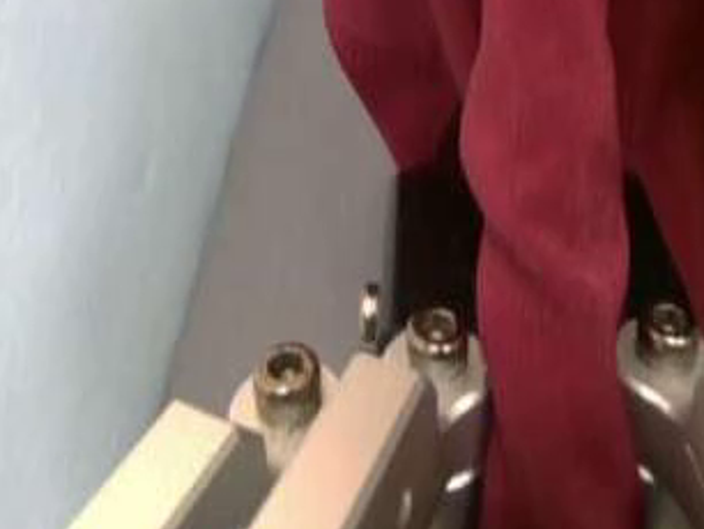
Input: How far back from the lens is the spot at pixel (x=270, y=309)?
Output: 60.0 cm.
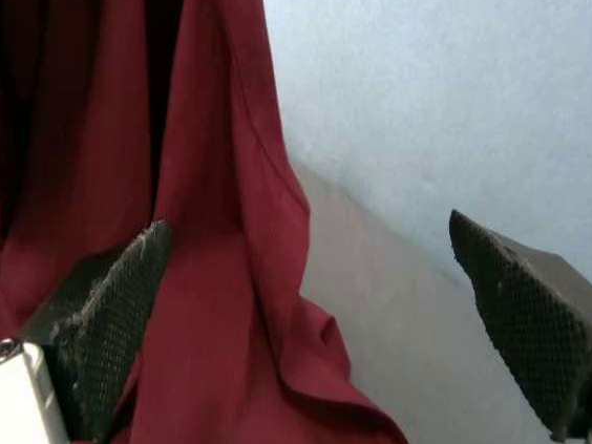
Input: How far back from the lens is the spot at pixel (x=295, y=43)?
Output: 56.2 cm.
